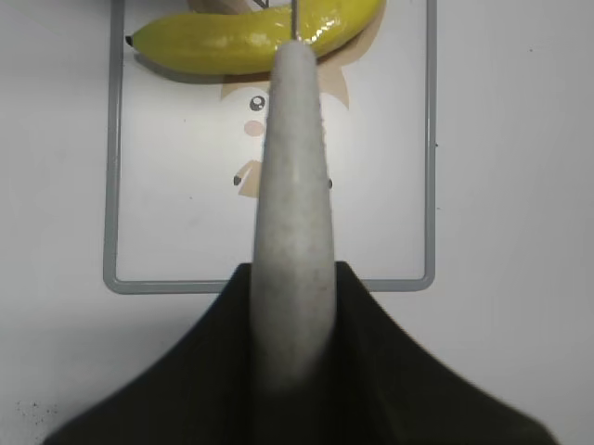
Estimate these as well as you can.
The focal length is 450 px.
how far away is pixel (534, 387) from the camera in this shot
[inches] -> I'd say 13.2 inches.
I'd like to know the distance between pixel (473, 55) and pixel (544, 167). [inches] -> Roughly 3.8 inches.
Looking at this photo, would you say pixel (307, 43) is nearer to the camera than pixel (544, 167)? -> yes
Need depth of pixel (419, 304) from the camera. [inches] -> Roughly 12.8 inches from the viewpoint.
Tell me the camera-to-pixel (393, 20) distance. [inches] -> Estimated at 12.7 inches.
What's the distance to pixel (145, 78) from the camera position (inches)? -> Close to 11.7 inches.
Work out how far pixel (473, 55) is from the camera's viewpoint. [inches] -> Roughly 13.1 inches.
